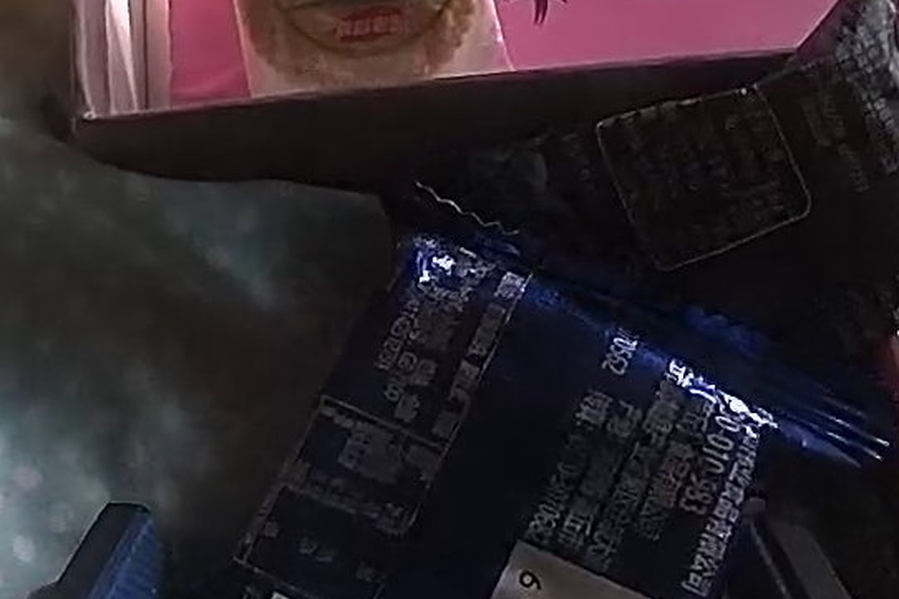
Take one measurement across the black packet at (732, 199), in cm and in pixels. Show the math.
True size ≈ 3.6 cm
Endpoints: (683, 98), (813, 365)
Size in pixels = √((813 − 683)² + (365 − 98)²) = 297 px
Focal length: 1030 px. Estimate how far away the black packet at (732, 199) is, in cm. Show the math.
Distance = focal length × true size / size in pixels = 1030 × 3.6 / 297 = 12.5 cm
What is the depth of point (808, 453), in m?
0.110
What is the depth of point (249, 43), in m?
0.135
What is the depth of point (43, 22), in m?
0.159
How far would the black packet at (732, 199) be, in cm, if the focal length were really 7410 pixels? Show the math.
Distance = focal length × true size / size in pixels = 7410 × 3.6 / 297 = 89.8 cm
